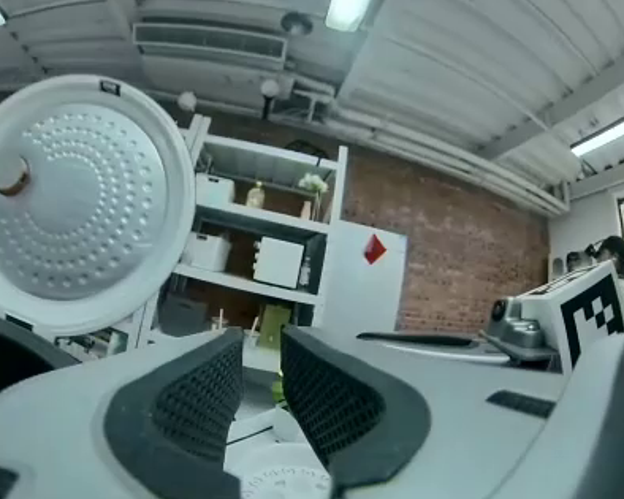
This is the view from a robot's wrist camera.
Q: Checking: how far is the lid at 70,198 from my camera right now? (in millimetres)
A: I'd estimate 149 millimetres.
Q: Which sits closer to the camera, pixel 111,67 or pixel 56,323, in this frame?
A: Should be pixel 56,323.
Q: If I drew a straight line from pixel 168,178 to the lid at 70,198, how long would it be? (in millimetres)
A: About 101 millimetres, straight-line.
Q: Next, the distance between pixel 308,168 and pixel 171,16. (in millimetres)
A: Best guess: 1711 millimetres.
Q: With pixel 76,187 as zero, what's the depth of pixel 171,16? (in millimetres)
A: Something like 983 millimetres.
Q: Which object lies further away from the lens, pixel 308,168 or pixel 100,303?
A: Pixel 308,168, I'd say.
Q: I need to know: is pixel 168,178 over 300 millimetres from the camera? Answer yes or no.
A: No.
